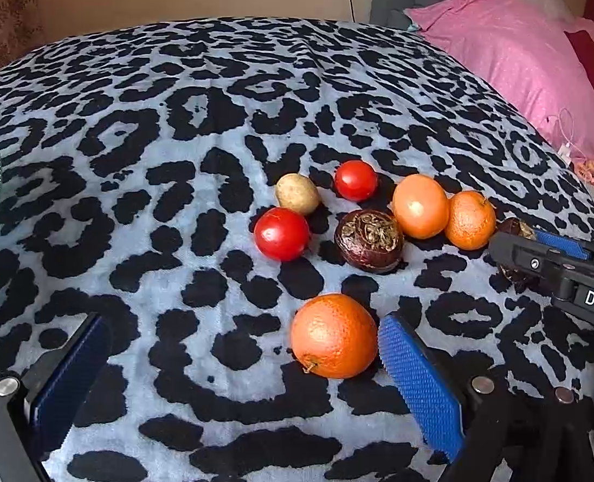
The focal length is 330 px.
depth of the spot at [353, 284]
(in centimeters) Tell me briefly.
In this image, the depth of the spot at [353, 284] is roughly 18.4 centimeters.
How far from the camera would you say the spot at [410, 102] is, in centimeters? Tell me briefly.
The spot at [410, 102] sits 32.3 centimeters from the camera.
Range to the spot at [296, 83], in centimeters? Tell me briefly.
The spot at [296, 83] appears at a camera distance of 30.5 centimeters.
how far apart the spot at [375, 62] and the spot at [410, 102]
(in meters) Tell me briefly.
From the spot at [375, 62] to the spot at [410, 102] it is 0.101 meters.
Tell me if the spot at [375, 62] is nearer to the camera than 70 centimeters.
Yes.
